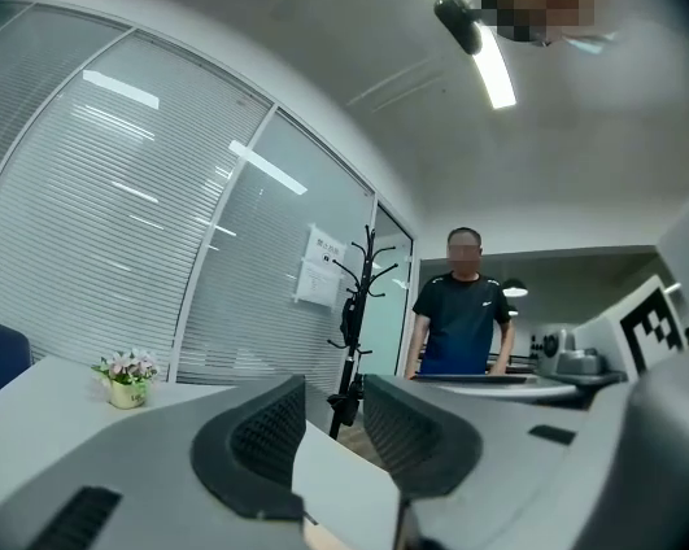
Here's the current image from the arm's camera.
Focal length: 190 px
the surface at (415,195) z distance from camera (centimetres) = 235.1
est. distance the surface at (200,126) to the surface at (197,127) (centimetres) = 1.7
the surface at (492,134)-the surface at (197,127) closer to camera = surface at (197,127)
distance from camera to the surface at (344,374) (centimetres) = 96.1
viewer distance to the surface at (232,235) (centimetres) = 82.8
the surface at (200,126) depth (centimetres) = 67.4
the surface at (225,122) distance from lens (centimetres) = 76.4
